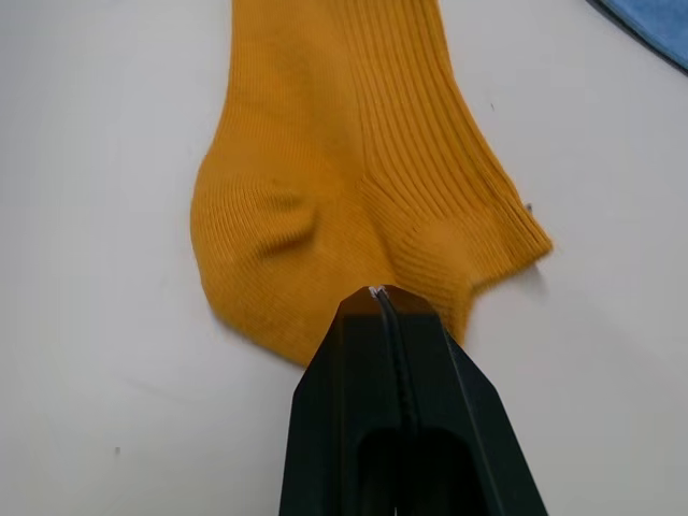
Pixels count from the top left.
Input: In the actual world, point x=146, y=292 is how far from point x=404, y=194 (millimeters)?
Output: Approximately 69 mm
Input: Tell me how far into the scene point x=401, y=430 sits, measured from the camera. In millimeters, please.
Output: Approximately 57 mm
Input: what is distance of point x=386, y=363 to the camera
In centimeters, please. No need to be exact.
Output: Approximately 6 cm
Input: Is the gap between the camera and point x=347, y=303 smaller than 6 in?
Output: Yes
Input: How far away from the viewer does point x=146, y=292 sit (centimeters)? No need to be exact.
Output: Approximately 10 cm
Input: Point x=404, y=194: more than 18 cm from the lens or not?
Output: No
